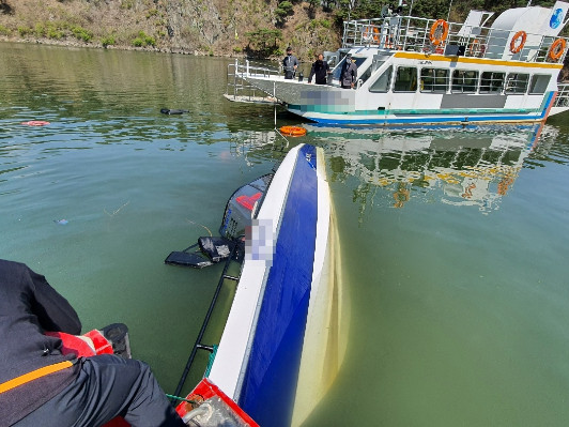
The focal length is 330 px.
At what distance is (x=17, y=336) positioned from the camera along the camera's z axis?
4.45 ft

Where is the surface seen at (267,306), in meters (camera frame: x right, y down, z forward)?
(-0.14, 0.83, 2.96)

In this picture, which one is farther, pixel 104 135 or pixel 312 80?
pixel 312 80

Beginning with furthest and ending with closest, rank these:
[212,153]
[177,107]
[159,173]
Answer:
[177,107] > [212,153] > [159,173]

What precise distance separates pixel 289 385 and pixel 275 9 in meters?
76.2

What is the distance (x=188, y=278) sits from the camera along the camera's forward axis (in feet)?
15.0

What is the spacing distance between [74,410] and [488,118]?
1866 centimetres

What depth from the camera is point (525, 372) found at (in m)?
3.53

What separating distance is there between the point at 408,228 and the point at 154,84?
66.1 ft

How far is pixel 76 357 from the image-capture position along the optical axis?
152 centimetres

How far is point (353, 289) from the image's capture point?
4.61m

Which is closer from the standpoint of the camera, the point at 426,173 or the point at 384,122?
the point at 426,173

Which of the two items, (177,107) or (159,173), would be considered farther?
(177,107)

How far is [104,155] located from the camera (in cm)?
877

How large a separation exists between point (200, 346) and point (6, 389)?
177 centimetres

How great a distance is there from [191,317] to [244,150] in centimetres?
694

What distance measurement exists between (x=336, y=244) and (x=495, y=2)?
7033cm

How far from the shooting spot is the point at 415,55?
1305cm

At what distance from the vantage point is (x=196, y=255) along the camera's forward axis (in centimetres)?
488

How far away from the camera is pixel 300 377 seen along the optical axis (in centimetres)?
300

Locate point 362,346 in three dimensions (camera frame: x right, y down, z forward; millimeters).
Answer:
(893, 1518, 3758)

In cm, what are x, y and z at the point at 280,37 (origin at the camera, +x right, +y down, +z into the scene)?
(-57, -3147, 5936)

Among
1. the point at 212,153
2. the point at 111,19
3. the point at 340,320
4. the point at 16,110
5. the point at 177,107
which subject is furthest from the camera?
the point at 111,19
